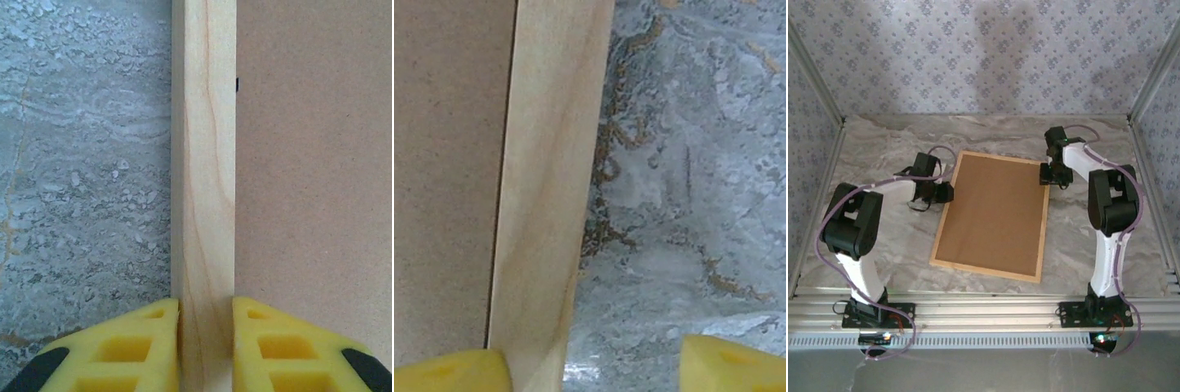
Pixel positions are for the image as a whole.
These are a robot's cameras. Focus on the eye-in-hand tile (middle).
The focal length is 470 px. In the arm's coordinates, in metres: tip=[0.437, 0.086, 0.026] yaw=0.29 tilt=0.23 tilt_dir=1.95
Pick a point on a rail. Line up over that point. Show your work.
Rail: at (554, 109)
Going straight down, the gripper lands at: (585, 329)
Error right in the picture ≈ -0.004 m
Error up in the picture ≈ 0.049 m
Picture right, in the arm's axes = (cos(yaw), sin(yaw)) = (cos(0.29), sin(0.29)) = (0.958, 0.286)
Picture up, in the arm's axes = (-sin(yaw), cos(yaw)) = (-0.286, 0.958)
Move = error right * picture right + error up * picture up = -0.004 * (0.958, 0.286) + 0.049 * (-0.286, 0.958) = (-0.018, 0.046) m
New position = tip + move = (0.437, 0.086) + (-0.018, 0.046) = (0.419, 0.132) m
Distance to move = sqrt((-0.018)^2 + 0.046^2) = 0.049 m
Lined up already (within 0.02 m)? 0.049 >= 0.02, so no
